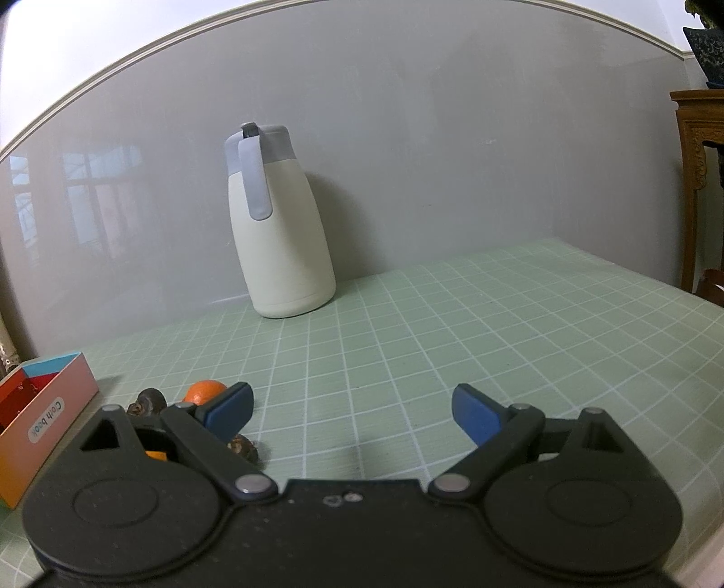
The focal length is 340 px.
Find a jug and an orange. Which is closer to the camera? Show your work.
Jug: at (280, 241), depth ≈ 42.5 cm
Orange: at (202, 391), depth ≈ 24.2 cm
Depths: 24.2 < 42.5
Closer to the camera: orange
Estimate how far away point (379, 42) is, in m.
0.453
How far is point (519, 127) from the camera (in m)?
0.513
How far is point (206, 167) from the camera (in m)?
0.509
